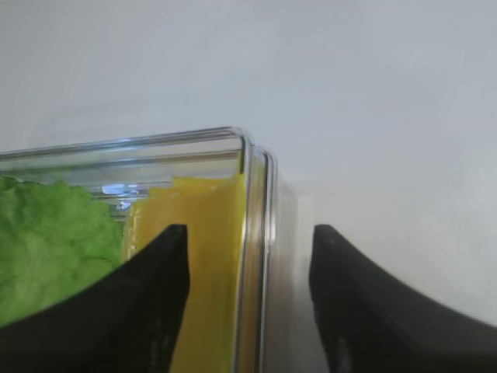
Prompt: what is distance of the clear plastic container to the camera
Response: About 8.0 inches from the camera.

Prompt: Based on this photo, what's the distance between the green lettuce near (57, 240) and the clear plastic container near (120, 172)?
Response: Close to 2.3 inches.

